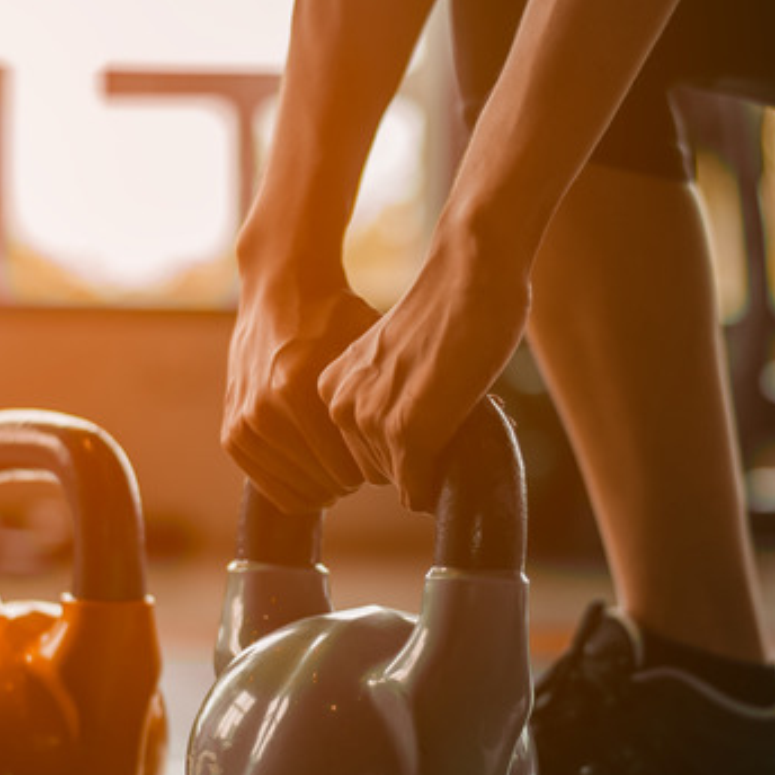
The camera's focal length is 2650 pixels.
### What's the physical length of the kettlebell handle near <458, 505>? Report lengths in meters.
Estimated 0.15 metres.

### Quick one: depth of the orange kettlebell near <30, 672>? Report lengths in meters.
It's about 1.58 metres away.

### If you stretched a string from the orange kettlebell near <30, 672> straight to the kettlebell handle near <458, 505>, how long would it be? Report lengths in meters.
The distance is about 0.37 metres.

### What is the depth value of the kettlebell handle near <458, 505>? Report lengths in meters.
Roughly 1.34 metres.

